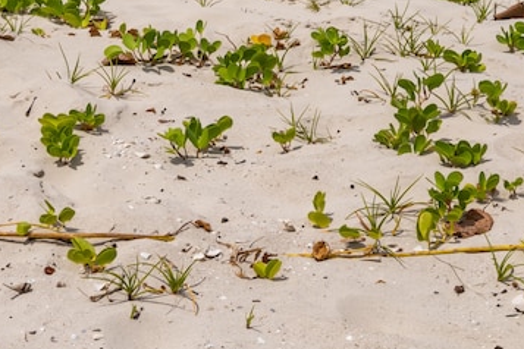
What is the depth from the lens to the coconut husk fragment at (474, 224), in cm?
373.8
